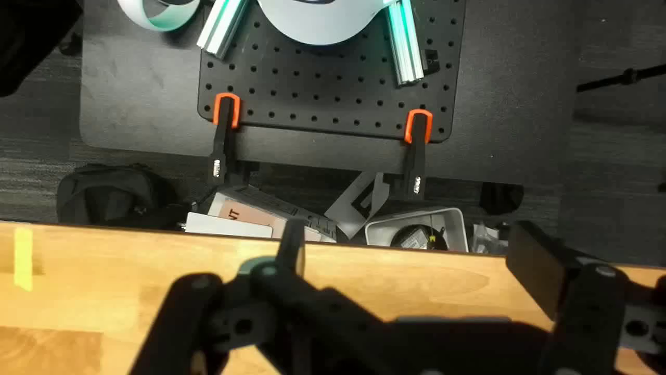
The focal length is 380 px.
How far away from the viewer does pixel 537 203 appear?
1.539 meters

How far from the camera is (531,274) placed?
0.465 ft

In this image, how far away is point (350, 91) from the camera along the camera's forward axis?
58.0 cm

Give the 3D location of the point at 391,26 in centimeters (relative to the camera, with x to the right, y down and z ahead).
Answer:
(8.2, -23.7, 55.6)

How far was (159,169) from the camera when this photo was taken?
1.467 m

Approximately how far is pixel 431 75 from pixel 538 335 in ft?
1.774

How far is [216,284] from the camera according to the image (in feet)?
0.351

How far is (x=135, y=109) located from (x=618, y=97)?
5.631ft

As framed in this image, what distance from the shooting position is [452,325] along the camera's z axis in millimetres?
95

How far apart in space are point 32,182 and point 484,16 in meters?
1.676

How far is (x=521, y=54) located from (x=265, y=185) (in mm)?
1071

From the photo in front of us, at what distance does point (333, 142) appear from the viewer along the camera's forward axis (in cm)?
59.7

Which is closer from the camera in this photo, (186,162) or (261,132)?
(261,132)

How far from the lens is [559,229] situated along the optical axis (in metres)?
1.544

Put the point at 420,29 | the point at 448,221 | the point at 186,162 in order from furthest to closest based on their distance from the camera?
the point at 186,162 → the point at 448,221 → the point at 420,29

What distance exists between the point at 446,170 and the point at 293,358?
554mm

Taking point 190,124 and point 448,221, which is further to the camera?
point 448,221

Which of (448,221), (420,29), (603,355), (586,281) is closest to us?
(603,355)

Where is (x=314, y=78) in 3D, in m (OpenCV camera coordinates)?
(-0.030, -0.167, 0.577)

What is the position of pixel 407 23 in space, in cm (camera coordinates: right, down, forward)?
(10.4, -23.9, 54.9)

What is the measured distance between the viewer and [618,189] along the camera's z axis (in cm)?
153.7

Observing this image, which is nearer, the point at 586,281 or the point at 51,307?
the point at 586,281

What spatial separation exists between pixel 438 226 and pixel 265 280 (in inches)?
53.43
